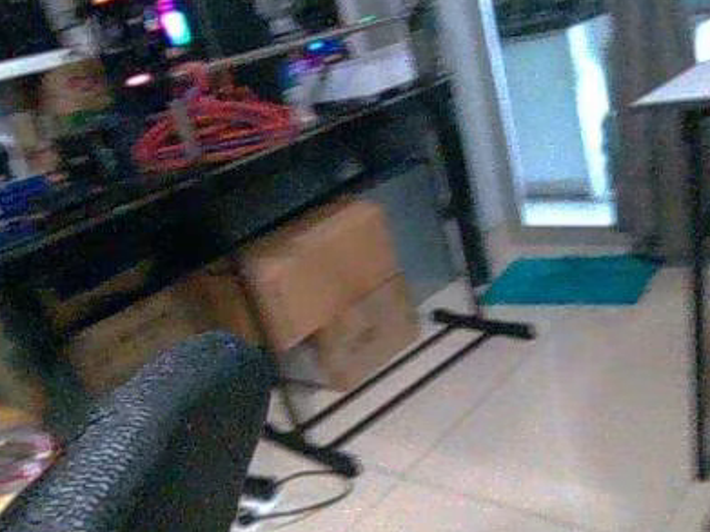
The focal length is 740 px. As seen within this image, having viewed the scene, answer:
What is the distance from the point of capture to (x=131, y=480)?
66 mm

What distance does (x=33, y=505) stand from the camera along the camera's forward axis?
65 millimetres

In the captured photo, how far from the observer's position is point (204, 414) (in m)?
0.080

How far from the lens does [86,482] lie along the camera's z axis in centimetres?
6.6

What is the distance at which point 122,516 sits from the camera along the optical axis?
2.52 inches

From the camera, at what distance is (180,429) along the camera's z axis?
7.3 centimetres

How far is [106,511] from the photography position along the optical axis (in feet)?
0.209
